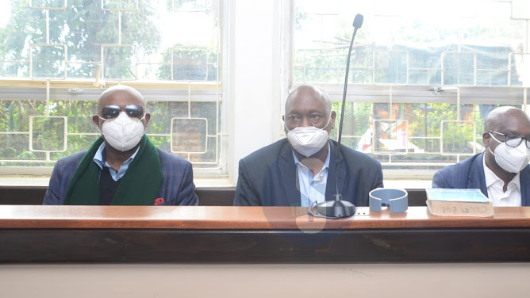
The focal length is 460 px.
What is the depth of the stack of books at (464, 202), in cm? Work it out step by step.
Edges: (426, 202), (492, 203)
Real size ≈ 16.5 cm
Size in the image = sqrt((492 - 426)^2 + (203 - 202)^2) = 66 px
Distance = focal length * real size / size in the image = 460 * 16.5 / 66 = 115.0 cm
